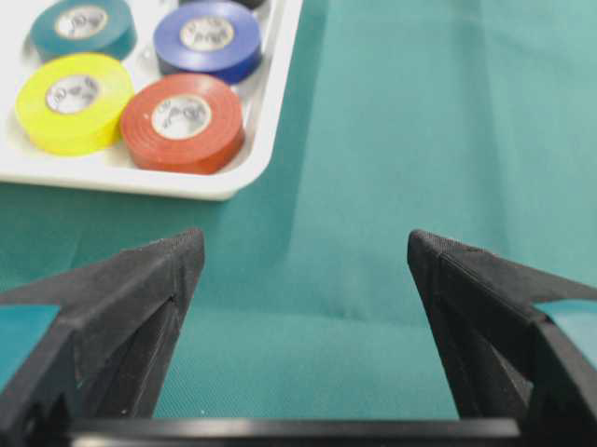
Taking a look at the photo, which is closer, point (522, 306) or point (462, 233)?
point (522, 306)

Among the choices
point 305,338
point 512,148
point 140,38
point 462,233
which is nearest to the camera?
point 305,338

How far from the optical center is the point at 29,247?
33.5 centimetres

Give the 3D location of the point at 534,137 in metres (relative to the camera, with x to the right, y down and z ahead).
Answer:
(0.156, -0.052, 0.376)

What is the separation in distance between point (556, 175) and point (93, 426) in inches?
13.15

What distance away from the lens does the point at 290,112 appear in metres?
0.392

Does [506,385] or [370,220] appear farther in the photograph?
[370,220]

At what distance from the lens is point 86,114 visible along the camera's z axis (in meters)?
0.369

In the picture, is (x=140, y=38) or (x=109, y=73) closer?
(x=109, y=73)

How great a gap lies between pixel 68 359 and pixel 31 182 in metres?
0.285

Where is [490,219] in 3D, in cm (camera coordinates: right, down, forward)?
(11.5, 0.0, 34.0)

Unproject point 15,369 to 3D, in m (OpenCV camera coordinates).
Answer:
(-0.041, 0.023, 0.089)

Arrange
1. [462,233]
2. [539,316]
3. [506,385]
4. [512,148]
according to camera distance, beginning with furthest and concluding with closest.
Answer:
[512,148], [462,233], [506,385], [539,316]

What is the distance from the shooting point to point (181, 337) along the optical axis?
0.989ft

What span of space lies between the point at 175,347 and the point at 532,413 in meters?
0.225

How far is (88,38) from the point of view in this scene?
1.351 feet

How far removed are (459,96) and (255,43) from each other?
14.3 centimetres

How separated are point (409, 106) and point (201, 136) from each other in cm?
14.0

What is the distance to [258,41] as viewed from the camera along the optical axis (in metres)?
0.407

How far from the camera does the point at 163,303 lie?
14.0cm

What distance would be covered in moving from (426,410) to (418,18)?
0.297 metres

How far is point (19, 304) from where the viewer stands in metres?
0.102

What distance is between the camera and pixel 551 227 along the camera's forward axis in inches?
13.20
